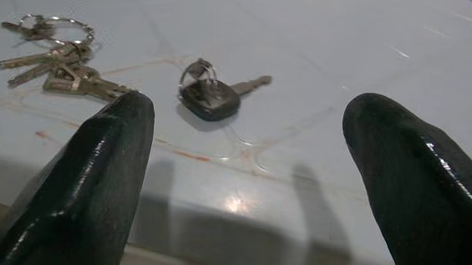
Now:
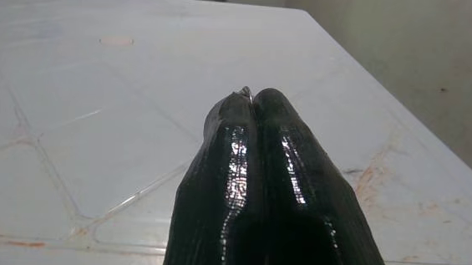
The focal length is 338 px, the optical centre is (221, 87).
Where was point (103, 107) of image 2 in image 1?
[236, 39]
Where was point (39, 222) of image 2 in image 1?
[200, 138]
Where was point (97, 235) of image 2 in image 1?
[259, 161]
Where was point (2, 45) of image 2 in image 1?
out of view
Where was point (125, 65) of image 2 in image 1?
[248, 2]
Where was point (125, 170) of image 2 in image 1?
[274, 102]
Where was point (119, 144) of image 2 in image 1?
[261, 76]
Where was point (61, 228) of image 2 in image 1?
[222, 148]
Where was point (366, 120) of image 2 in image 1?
out of view
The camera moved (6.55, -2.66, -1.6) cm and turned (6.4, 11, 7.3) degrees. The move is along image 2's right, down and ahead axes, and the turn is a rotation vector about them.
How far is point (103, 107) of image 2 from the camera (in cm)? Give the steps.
In image 1: (236, 39)
Lens distortion: small
With the camera's turn undone = (236, 39) rotated by (-6.4, -11, -7.3) degrees = (167, 79)
Parallax in x = 167 - 103 = 64 px
Pixels from centre = 167 - 221 = -54 px
Depth = (focal length · move right - pixels from centre · move ahead) / parallax = (338 · 6.55 - (-54) · (-1.6)) / 64 = (2213.9 - 86.4) / 64 = 2127.5 / 64 = 33.2 cm
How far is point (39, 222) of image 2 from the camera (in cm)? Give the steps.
In image 1: (200, 138)
Lens distortion: small
With the camera's turn undone = (200, 138) rotated by (-6.4, -11, -7.3) degrees = (142, 186)
Parallax in x = 142 - 39 = 103 px
Pixels from centre = 142 - 221 = -79 px
Depth = (focal length · move right - pixels from centre · move ahead) / parallax = (338 · 6.55 - (-79) · (-1.6)) / 103 = (2213.9 - 126.4) / 103 = 2087.5 / 103 = 20.3 cm
